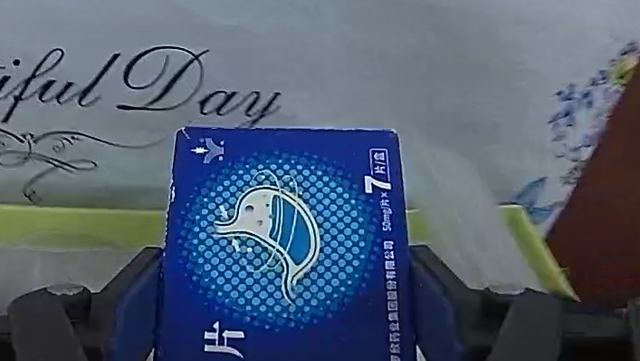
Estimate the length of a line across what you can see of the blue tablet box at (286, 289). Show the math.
Actual size ≈ 5.1 cm
Edge pixels: (161, 289), (409, 289)
Size in the image = 409 − 161 = 248 px
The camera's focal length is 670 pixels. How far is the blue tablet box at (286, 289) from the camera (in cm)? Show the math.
Distance = focal length × actual size ÷ size in the image = 670 × 5.1 ÷ 248 = 13.8 cm
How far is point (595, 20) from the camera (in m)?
0.242
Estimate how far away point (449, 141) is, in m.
0.261
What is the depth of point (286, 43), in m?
0.222
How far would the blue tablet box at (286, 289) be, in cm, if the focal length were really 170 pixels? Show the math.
Distance = focal length × actual size ÷ size in the image = 170 × 5.1 ÷ 248 = 3.5 cm
